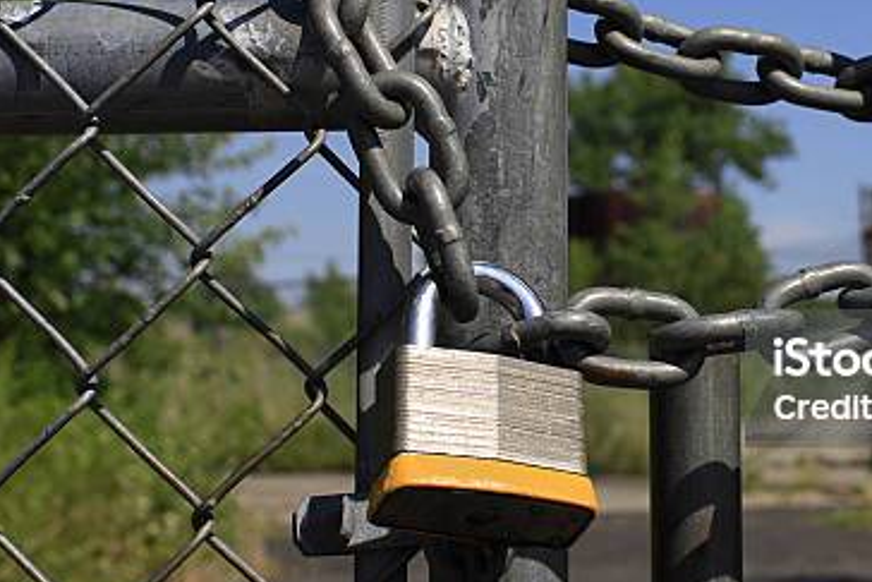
Q1. The padlock near (482, 434) is how far from the yellow padlock base near (482, 499) in centimeters?
A1. 1.7 cm

Q2. What is the depth value of pixel (497, 231)?
A. 71.7 cm
B. 154.4 cm
A2. A

Q3. What depth would a depth sensor at the camera report for the padlock?
A. 94.8 cm
B. 65.5 cm
A3. B

Q4. From the viewpoint of this shot, is the yellow padlock base under 100 cm away?
A. Yes
B. No
A4. A

Q5. Roughly how far is pixel (188, 25) from pixel (497, 231) in the actual scene?
A. 6.4 cm
B. 3.9 cm
C. 10.5 cm
A5. C

Q6. Give me the depth of pixel (480, 68).
A. 72.1 cm
B. 50.6 cm
A6. A

Q7. Please estimate how far pixel (552, 389) lies from pixel (480, 68).
A. 10.4 cm
B. 5.8 cm
C. 18.6 cm
A7. A

